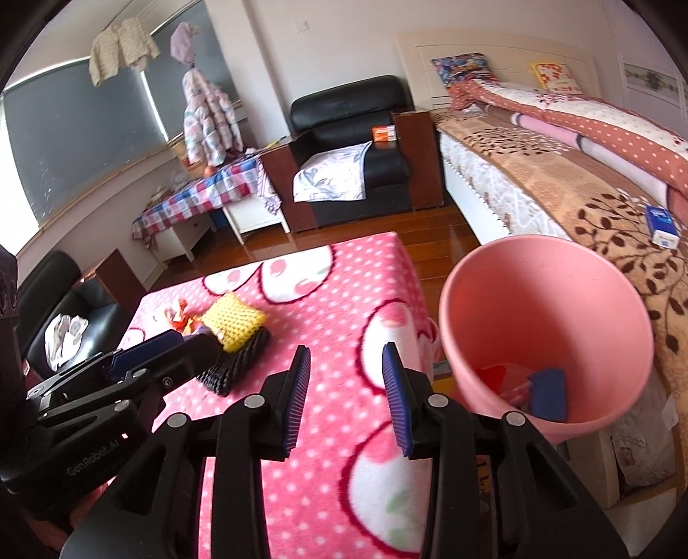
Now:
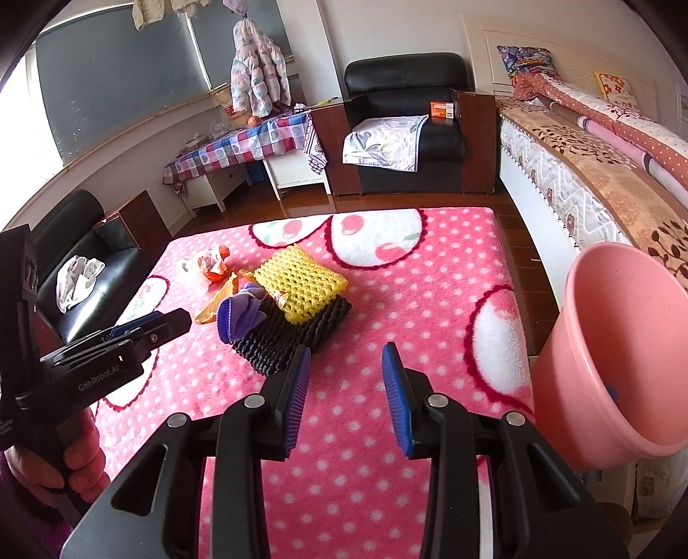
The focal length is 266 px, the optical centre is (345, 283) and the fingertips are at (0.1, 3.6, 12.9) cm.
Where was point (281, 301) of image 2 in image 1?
[220, 336]
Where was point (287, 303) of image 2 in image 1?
[224, 337]
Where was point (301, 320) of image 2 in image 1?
[234, 349]
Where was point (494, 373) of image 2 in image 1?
[378, 372]
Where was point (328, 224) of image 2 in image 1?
[260, 270]
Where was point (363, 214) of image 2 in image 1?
[287, 257]
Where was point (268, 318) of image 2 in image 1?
[214, 350]
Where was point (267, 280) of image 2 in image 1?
[211, 322]
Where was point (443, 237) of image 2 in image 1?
[348, 266]
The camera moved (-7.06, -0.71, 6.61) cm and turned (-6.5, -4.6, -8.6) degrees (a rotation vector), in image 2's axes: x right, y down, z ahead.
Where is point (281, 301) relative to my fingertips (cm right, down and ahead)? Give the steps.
In image 1: (220, 336)
Lens distortion: too large to triangulate
Estimated depth ≈ 22.3 cm
Right of the camera ≈ -5.5 cm
Down from the camera ≈ 1.6 cm
Offset = (right, down, depth) - fingertips = (-5.5, 1.6, 22.3) - (0.1, 3.6, 12.9) = (-5.6, -2.0, 9.4) cm
If I closed now, would that point be between the fingertips? no
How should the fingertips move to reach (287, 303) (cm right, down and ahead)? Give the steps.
In image 1: (224, 337)
Lens distortion: too large to triangulate
Estimated depth ≈ 22.0 cm
Right of the camera = (x - centre x) * depth / focal length = (287 - 345) * 22.0 / 266 = -4.8 cm
Down from the camera = (y - centre y) * depth / focal length = (303 - 283) * 22.0 / 266 = 1.7 cm
Offset = (right, down, depth) - fingertips = (-4.8, 1.7, 22.0) - (0.1, 3.6, 12.9) = (-4.9, -1.9, 9.1) cm
If I closed now, would that point be between the fingertips? no
